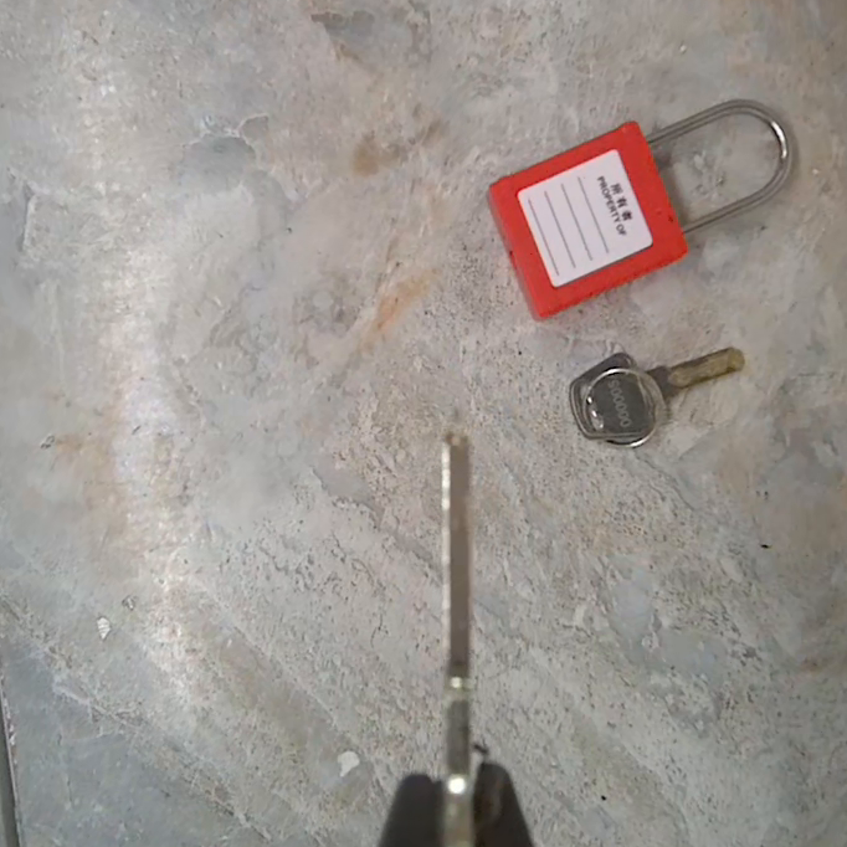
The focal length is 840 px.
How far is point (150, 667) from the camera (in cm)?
25.4
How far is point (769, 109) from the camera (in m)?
0.247
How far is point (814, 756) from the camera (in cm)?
24.7
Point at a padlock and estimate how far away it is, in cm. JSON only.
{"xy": [594, 227], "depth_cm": 23.4}
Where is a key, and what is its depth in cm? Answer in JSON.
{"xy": [619, 393], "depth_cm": 24.8}
